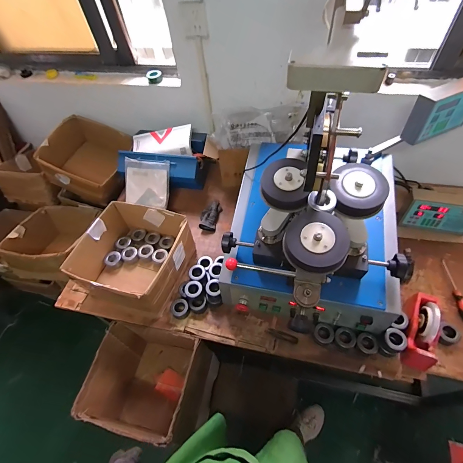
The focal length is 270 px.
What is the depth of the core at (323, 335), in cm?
85.2
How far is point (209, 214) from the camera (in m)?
1.161
